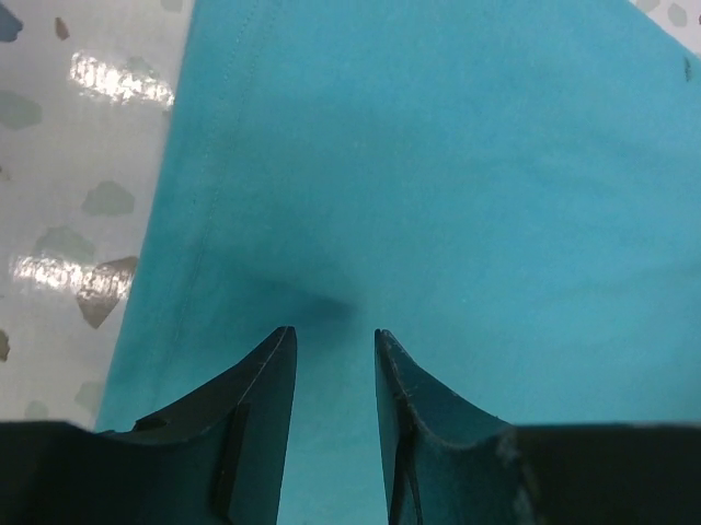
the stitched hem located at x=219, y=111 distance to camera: 5.2 inches
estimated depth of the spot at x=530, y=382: 8.0 inches
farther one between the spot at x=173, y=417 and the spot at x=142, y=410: the spot at x=142, y=410
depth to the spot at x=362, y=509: 7.7 inches
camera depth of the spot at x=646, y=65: 6.8 inches
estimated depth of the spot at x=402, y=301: 6.7 inches
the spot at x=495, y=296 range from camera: 7.2 inches
